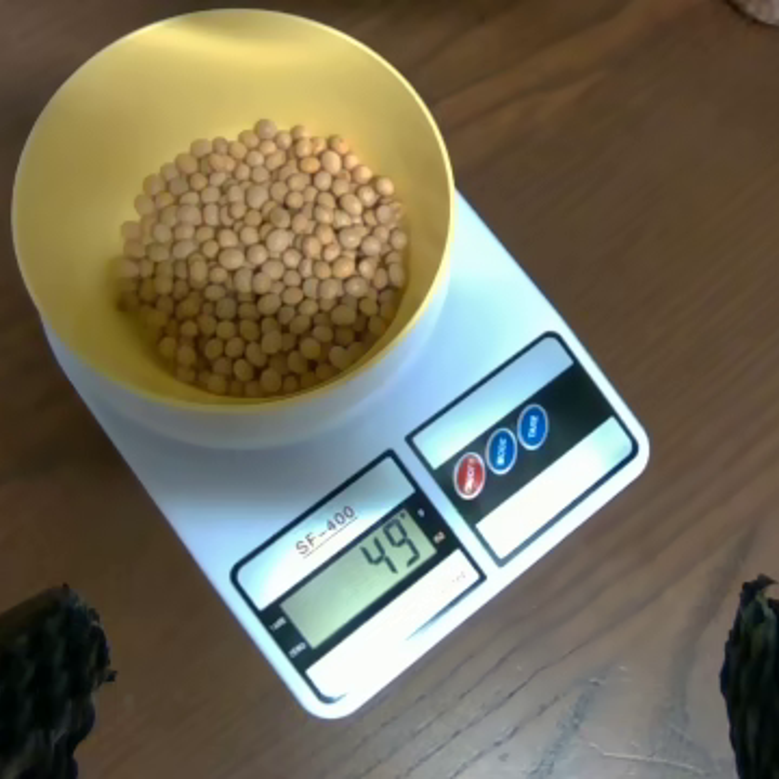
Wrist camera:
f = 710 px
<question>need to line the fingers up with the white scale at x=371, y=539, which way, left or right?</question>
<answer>left</answer>
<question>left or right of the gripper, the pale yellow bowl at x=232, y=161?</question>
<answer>left</answer>
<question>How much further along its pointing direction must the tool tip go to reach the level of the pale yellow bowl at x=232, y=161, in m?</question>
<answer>0.174</answer>
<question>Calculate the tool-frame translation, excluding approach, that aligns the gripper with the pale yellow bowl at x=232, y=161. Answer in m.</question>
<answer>left 0.063; up 0.038</answer>
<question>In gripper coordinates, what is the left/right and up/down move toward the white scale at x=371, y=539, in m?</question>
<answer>left 0.016; down 0.077</answer>
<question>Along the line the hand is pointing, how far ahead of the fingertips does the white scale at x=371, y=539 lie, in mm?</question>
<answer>120</answer>
